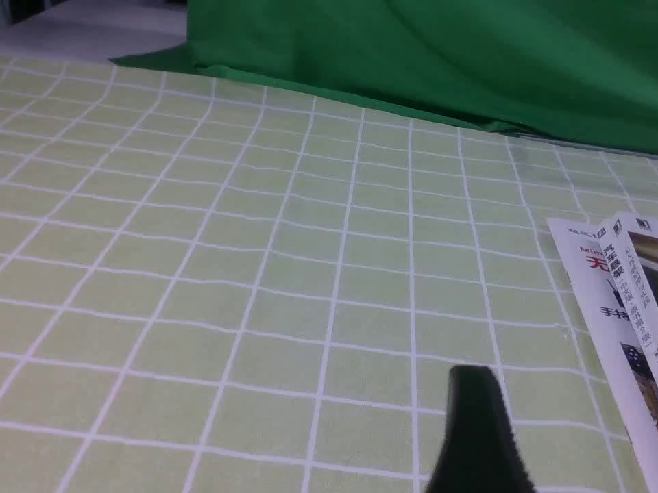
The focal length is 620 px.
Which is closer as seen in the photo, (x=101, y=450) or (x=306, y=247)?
(x=101, y=450)

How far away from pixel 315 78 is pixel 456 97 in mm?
149

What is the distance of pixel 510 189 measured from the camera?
537mm

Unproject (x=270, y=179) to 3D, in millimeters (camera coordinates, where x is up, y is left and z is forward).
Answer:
(55, 47, 509)

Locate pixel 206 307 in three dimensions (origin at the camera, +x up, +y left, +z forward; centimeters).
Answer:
(-3.6, 7.1, 36.9)

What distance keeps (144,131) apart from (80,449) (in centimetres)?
33.9

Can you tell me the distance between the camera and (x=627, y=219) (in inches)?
15.98

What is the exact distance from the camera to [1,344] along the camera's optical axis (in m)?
0.331

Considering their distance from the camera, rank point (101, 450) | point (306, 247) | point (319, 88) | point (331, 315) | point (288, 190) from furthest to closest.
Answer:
point (319, 88) → point (288, 190) → point (306, 247) → point (331, 315) → point (101, 450)

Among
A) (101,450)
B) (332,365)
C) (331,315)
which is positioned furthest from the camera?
(331,315)

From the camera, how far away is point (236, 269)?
0.405 metres

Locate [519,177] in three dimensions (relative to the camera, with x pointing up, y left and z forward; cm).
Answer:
(6.3, -17.4, 55.6)

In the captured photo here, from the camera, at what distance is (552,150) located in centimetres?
61.3

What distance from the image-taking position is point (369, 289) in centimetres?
40.0

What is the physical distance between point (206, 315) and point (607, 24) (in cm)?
46.7

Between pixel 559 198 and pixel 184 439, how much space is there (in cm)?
38.2

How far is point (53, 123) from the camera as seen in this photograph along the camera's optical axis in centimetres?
55.0

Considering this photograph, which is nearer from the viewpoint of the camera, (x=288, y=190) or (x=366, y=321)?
(x=366, y=321)

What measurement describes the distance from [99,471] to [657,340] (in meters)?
0.285

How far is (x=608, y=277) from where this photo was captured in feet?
1.405

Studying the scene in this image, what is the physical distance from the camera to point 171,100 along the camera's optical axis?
61.6 cm

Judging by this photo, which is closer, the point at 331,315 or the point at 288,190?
the point at 331,315

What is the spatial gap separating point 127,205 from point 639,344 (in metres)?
0.356
